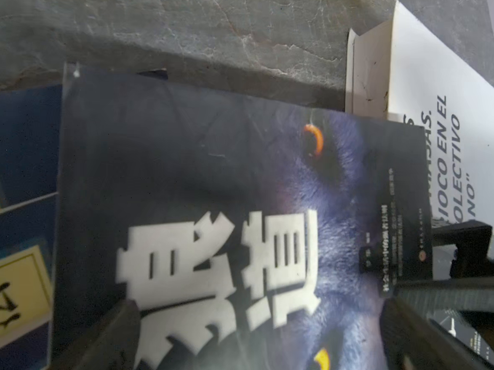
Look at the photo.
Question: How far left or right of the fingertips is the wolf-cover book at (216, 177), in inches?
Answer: 0.5 in left

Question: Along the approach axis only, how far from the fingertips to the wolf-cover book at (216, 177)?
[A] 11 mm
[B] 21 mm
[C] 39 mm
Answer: [C]

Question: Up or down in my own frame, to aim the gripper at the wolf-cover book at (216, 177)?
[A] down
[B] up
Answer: [B]

